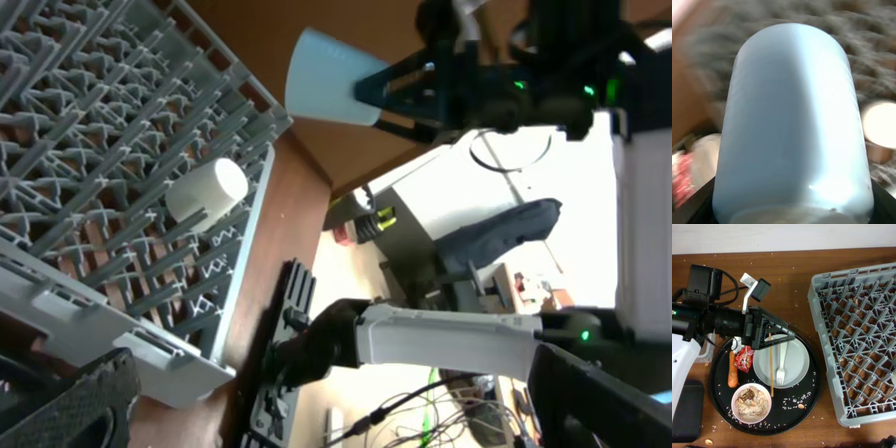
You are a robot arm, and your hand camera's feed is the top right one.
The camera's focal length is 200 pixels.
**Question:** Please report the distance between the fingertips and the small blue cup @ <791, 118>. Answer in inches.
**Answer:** It's 1.5 inches.

